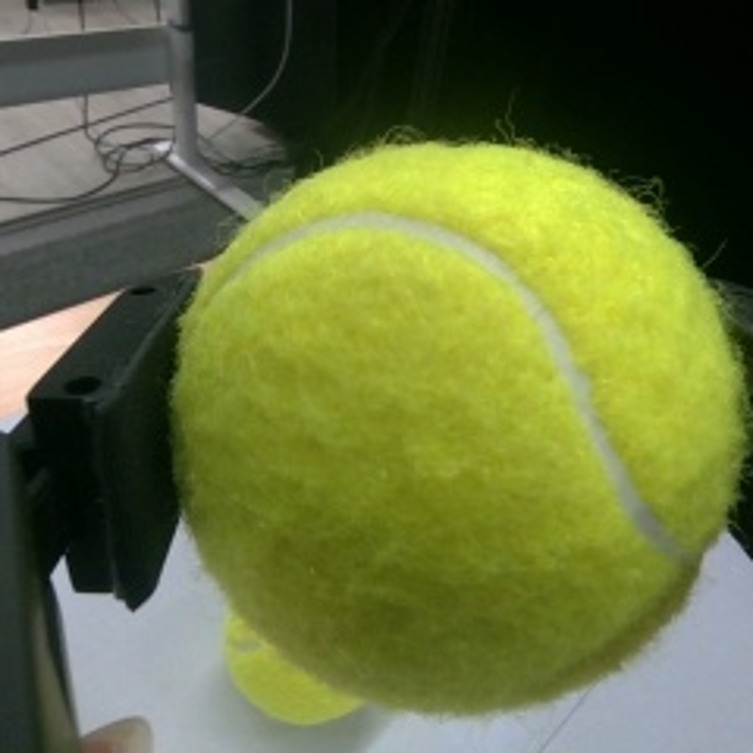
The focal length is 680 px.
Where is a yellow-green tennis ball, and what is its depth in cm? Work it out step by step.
Location: (293, 698)
Endpoints: (224, 646), (329, 719)
Apparent span = √((329 − 224)² + (719 − 646)²) = 128 px
Actual span ≈ 4.7 cm
Distance from the camera = focal length × actual span / apparent span = 680 × 4.7 / 128 = 25.0 cm
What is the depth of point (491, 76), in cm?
148.9
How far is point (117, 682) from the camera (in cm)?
26.9
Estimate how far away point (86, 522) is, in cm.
7.2
